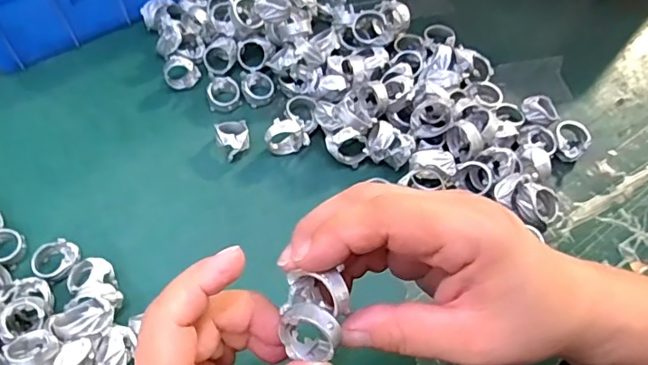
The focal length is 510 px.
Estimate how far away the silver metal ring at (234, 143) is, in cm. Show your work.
Edges: (232, 121), (232, 162)
Physical span ≈ 2.9 cm
Span in the image = 162 - 121 = 41 px
Distance from the camera = focal length * physical span / span in the image = 510 * 2.9 / 41 = 36.1 cm
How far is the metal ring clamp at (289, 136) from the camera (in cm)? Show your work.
Edges: (264, 136), (309, 137)
Physical span ≈ 3.2 cm
Span in the image = sqrt((309 - 264)^2 + (137 - 136)^2) = 45 px
Distance from the camera = focal length * physical span / span in the image = 510 * 3.2 / 45 = 36.3 cm
